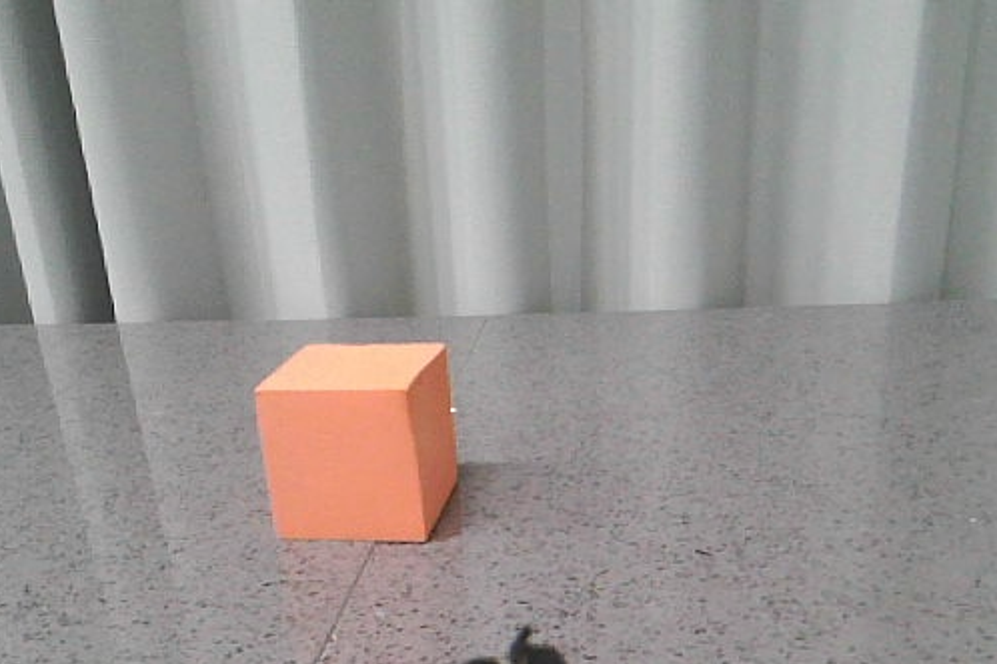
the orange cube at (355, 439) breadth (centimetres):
8.0
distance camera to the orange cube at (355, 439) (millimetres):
365
